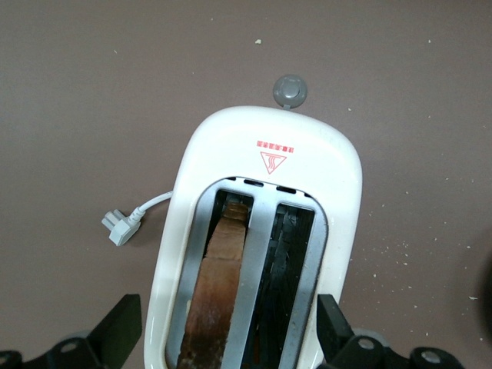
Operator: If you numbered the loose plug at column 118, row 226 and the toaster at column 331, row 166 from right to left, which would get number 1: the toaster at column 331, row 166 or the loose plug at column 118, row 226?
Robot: the toaster
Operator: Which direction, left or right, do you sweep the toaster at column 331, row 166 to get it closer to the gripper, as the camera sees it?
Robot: left
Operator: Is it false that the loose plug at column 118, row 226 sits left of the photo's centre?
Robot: no
